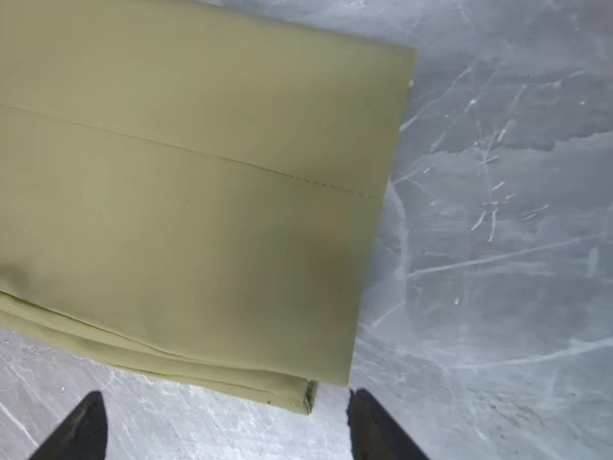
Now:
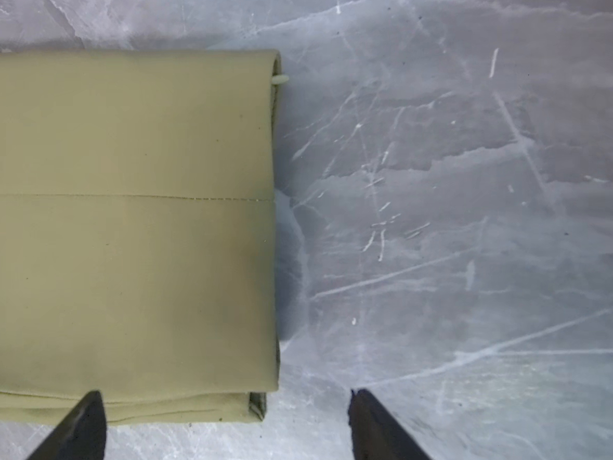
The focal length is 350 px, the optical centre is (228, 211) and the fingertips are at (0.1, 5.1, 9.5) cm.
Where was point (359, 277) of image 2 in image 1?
[465, 256]
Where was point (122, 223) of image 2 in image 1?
[213, 185]
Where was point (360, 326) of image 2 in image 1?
[463, 306]
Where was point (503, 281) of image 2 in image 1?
out of view
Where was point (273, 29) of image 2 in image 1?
out of view
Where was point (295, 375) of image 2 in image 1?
[388, 351]
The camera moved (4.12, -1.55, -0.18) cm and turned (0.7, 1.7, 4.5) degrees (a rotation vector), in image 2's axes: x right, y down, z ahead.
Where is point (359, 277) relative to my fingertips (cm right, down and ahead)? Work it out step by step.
Match in image 1: (465, 256)
Lens distortion: small
With the camera's turn undone = (465, 256) rotated by (-0.7, -1.7, -4.5) degrees = (453, 241)
Parallax in x = 453 − 359 = 94 px
Pixels from centre = 453 − 228 = 225 px
Depth = (focal length × move right − pixels from centre × move ahead) / parallax = (350 × 4.12 − 225 × (-0.18)) / 94 = (1442 − (-40.5)) / 94 = 1482.5 / 94 = 15.8 cm
Right of the camera ≈ 5.9 cm
Down from the camera ≈ 2.7 cm
From the fingertips = (right, down, depth) − fingertips = (5.9, 2.7, 15.8) − (0.1, 5.1, 9.5) = (5.8, -2.4, 6.3) cm
Between the fingers? no
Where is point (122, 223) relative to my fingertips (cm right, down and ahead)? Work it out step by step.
Match in image 1: (213, 185)
Lens distortion: small
With the camera's turn undone = (213, 185) rotated by (-0.7, -1.7, -4.5) degrees = (201, 191)
Parallax in x = 201 − 122 = 79 px
Pixels from centre = 201 − 228 = -27 px
Depth = (focal length × move right − pixels from centre × move ahead) / parallax = (350 × 4.12 − (-27) × (-0.18)) / 79 = (1442 − 4.86) / 79 = 1437.14 / 79 = 18.2 cm
Right of the camera = (x − centre x) × depth / focal length = (122 − 228) × 18.2 / 350 = -5.5 cm
Down from the camera = (y − centre y) × depth / focal length = (223 − 211) × 18.2 / 350 = 0.6 cm
From the fingertips = (right, down, depth) − fingertips = (-5.5, 0.6, 18.2) − (0.1, 5.1, 9.5) = (-5.6, -4.5, 8.7) cm
Between the fingers? no
